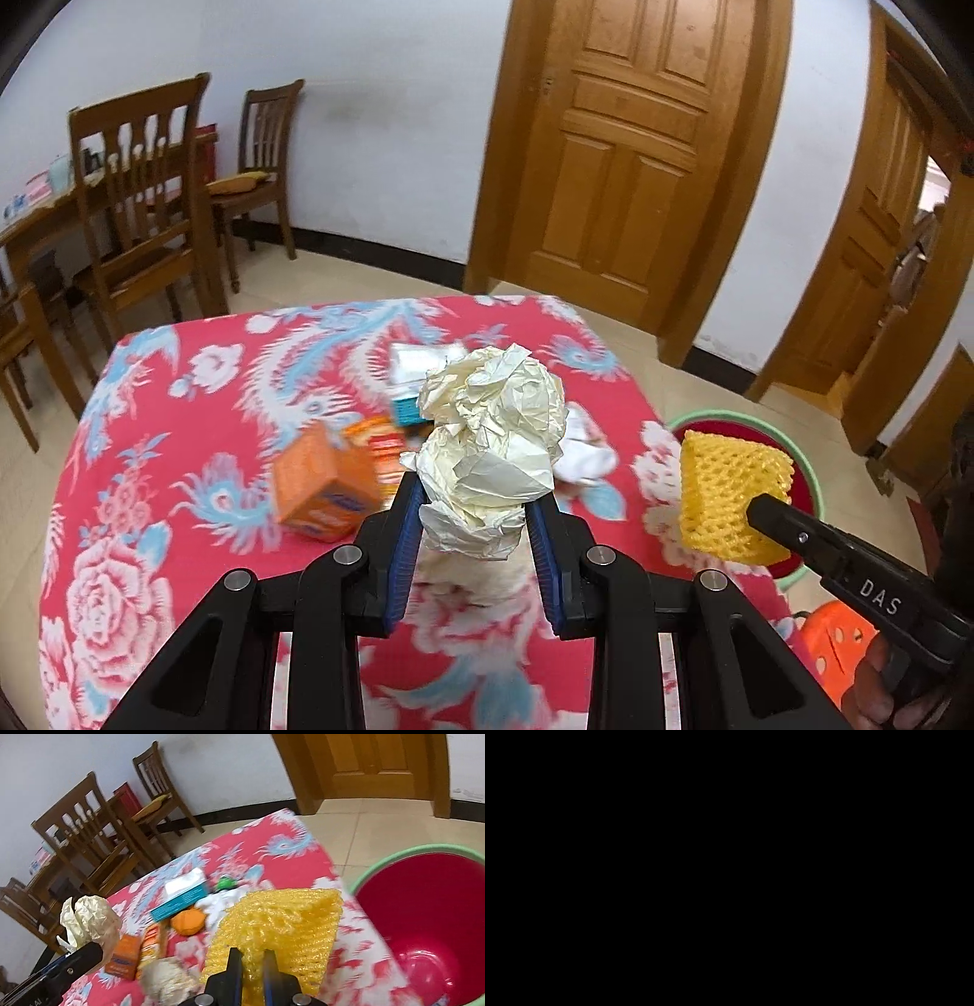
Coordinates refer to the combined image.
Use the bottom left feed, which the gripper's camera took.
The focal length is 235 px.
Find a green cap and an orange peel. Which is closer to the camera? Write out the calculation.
Green cap: pixel (226, 883), depth: about 32.6 cm
Orange peel: pixel (187, 923), depth: about 29.4 cm
Depths: 29.4 < 32.6
Closer: orange peel
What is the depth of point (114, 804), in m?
1.18
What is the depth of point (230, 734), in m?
1.26
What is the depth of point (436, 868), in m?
0.27
